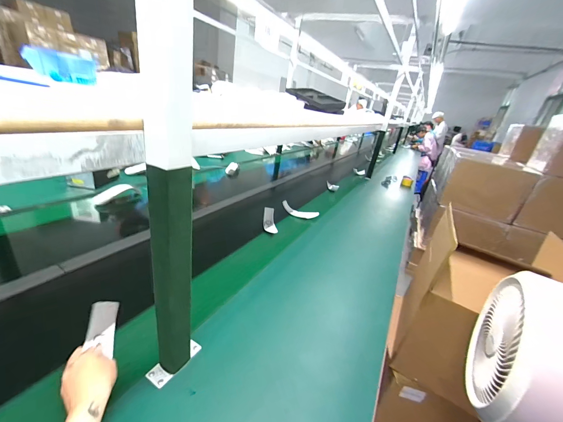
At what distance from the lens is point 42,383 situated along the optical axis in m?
0.415

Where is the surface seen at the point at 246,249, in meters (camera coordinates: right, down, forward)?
(-0.130, 0.145, 0.937)

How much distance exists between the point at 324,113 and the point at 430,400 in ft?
6.055

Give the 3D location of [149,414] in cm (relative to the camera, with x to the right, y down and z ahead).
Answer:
(-21.6, 33.3, 41.0)

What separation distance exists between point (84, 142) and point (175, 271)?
8.40 inches

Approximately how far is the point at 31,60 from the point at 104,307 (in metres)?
0.739

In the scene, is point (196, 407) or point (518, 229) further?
point (518, 229)

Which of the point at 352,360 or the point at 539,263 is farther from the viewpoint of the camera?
the point at 539,263

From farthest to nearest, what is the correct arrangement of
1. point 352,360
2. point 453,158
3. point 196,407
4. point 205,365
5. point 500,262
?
point 453,158 > point 500,262 > point 352,360 > point 205,365 > point 196,407

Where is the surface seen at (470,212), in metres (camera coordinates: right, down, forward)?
(1.604, 0.012, 2.121)

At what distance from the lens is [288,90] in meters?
2.178

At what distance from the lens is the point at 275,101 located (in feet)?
6.776

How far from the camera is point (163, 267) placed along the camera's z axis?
1.259 ft

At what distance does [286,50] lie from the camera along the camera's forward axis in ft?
7.290

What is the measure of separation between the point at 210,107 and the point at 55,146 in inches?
82.12

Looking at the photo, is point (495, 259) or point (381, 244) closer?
point (381, 244)

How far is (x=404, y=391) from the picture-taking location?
101.6cm

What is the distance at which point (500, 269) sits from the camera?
1037 mm

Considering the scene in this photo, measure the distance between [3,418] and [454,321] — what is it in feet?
3.500

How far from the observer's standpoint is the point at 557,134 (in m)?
1.212

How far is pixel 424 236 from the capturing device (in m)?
2.315

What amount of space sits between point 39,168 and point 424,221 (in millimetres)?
2720

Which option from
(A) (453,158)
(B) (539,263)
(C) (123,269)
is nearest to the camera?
(C) (123,269)
